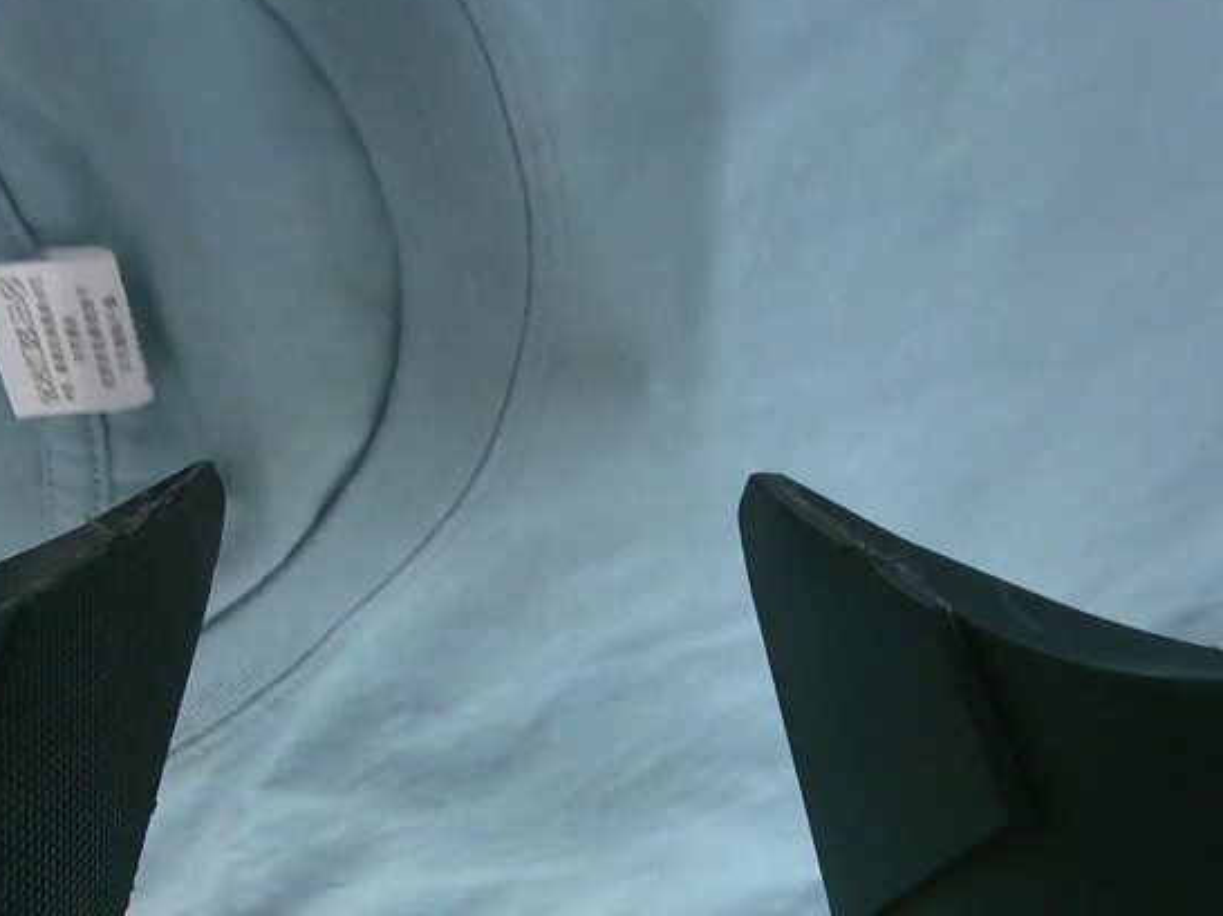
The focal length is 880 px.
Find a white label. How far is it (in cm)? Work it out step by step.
Pixel: (54, 312)
Opposite edges: (38, 259), (83, 412)
Apparent size = sqrt((83 - 38)^2 + (412 - 259)^2) = 159 px
Actual size: about 2.6 cm
Distance from the camera = focal length * actual size / apparent size = 880 * 2.6 / 159 = 14.4 cm
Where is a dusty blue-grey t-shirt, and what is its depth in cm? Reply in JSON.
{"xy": [547, 189], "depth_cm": 14.9}
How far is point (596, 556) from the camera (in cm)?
18.9
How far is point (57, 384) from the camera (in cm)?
14.3
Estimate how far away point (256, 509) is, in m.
0.163
